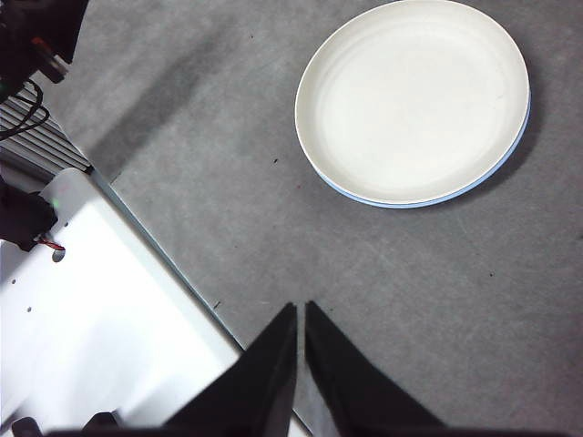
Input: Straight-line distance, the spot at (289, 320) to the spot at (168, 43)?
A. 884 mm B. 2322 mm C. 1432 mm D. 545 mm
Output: D. 545 mm
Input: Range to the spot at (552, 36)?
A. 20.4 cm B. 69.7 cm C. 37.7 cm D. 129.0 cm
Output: C. 37.7 cm
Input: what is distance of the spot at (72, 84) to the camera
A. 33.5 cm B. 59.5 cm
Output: B. 59.5 cm
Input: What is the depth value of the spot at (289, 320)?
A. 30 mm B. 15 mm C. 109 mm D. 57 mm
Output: C. 109 mm
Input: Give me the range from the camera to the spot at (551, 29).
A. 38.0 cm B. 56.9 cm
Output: A. 38.0 cm
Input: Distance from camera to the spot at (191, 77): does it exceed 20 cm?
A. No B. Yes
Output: B. Yes
